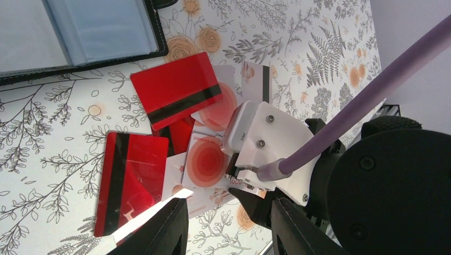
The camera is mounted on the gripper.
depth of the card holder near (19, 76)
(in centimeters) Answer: 15.1 cm.
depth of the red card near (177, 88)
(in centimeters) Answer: 22.7 cm.
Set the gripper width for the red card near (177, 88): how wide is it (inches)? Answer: 2.1 in.
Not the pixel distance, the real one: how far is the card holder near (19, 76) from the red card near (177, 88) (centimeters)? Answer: 11.7 cm.
